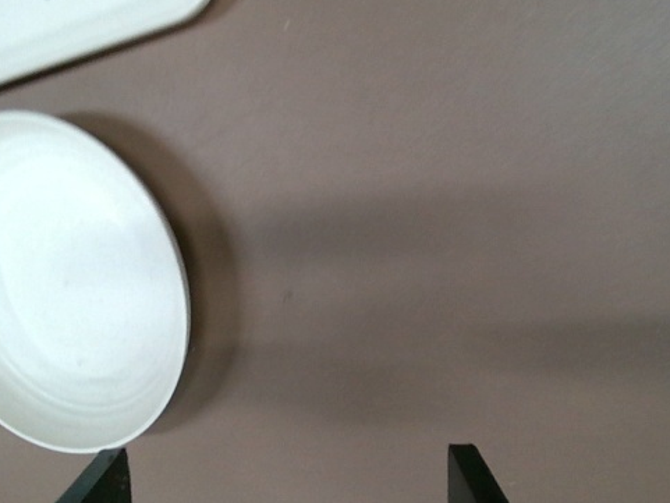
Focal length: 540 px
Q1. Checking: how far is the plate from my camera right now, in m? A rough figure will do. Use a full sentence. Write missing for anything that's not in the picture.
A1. The camera's distance to the plate comes out to 0.33 metres.

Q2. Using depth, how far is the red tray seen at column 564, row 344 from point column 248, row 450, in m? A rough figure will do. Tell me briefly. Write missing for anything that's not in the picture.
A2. missing

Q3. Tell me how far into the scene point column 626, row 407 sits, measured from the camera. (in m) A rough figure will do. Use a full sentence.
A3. Looking through the camera, point column 626, row 407 is about 0.23 metres away.

